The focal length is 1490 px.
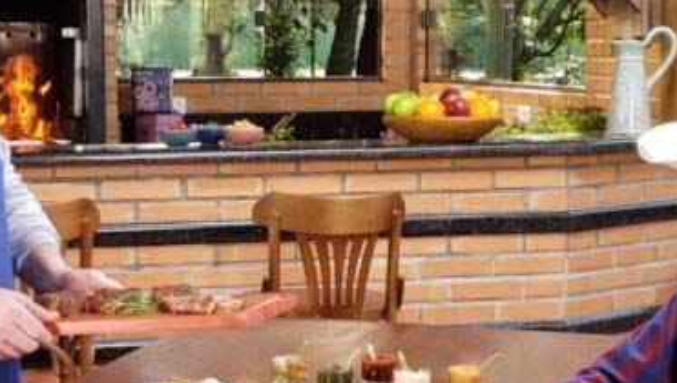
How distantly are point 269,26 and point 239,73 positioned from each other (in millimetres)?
322

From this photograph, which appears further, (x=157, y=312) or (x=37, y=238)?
(x=37, y=238)

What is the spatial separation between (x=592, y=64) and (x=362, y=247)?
2.23 metres

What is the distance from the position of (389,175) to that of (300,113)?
4.01 meters

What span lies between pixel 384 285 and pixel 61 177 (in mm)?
1110

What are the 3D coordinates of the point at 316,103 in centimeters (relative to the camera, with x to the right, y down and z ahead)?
(-13, -52, 880)

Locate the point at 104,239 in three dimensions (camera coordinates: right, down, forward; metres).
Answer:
(-0.72, 0.15, 4.58)

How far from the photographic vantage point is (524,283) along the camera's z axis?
491cm

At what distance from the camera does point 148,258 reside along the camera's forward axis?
15.2 ft

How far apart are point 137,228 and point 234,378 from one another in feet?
6.44

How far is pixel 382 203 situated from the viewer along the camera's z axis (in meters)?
4.20

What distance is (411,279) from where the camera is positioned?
4.85 metres

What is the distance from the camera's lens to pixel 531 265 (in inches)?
193

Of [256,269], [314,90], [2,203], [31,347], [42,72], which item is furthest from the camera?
[314,90]

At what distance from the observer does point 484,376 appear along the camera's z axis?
9.06 feet

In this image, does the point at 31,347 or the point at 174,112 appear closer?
the point at 31,347

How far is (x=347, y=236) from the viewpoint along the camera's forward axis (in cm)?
425

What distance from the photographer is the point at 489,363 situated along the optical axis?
2.84 meters

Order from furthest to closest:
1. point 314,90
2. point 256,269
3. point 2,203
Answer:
1. point 314,90
2. point 256,269
3. point 2,203

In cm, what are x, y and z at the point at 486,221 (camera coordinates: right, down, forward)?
(48, 10, 484)

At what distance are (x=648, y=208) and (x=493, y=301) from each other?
0.66m

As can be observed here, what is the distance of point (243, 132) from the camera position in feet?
16.1

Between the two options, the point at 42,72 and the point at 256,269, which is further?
the point at 42,72
